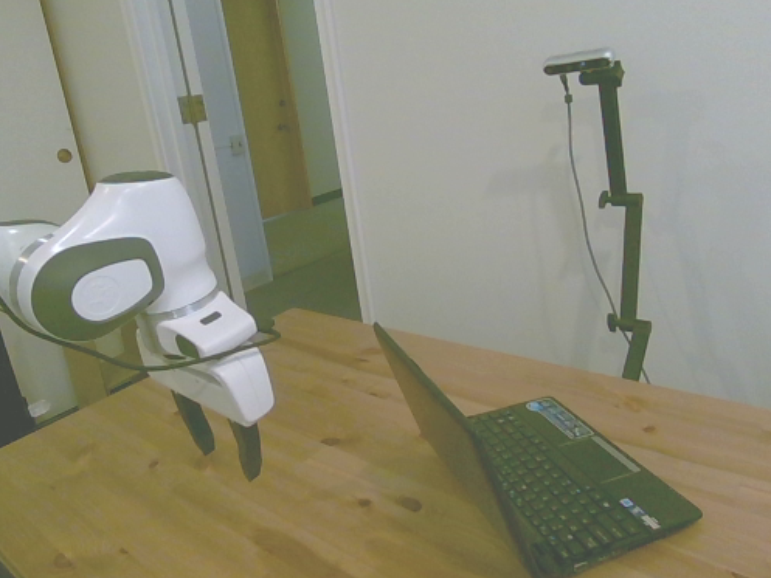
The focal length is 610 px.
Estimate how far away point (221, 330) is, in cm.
58.8
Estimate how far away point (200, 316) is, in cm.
60.2
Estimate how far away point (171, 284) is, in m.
0.581
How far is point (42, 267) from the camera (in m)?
0.502
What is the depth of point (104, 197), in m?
0.551
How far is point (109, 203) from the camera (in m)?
0.546
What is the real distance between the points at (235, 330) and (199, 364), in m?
0.050
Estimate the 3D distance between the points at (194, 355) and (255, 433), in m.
0.129
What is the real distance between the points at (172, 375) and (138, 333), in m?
0.065
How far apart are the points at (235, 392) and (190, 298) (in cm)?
10.2
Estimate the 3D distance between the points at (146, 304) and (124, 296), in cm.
2.2
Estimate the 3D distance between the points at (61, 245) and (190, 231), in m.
0.113
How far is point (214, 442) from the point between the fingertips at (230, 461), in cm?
4.1
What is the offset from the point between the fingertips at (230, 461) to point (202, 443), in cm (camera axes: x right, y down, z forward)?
-3.7, -1.4, 1.6
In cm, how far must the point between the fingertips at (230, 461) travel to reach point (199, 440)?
4.6
